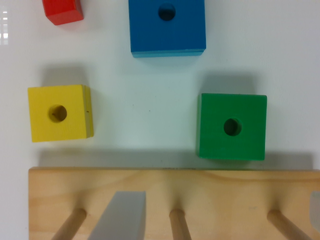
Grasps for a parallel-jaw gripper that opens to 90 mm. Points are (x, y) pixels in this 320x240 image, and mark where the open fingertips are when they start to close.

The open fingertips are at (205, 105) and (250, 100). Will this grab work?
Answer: No

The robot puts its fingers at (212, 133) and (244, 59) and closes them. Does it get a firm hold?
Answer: No

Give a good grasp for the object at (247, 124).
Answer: [[186, 125], [268, 127]]

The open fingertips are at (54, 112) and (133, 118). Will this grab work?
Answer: No

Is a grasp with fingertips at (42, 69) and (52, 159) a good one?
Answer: Yes

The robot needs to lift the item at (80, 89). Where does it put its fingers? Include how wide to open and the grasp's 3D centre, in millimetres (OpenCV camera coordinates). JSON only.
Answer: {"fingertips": [[26, 115], [102, 111]], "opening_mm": 73, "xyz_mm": [-93, -6, 299]}

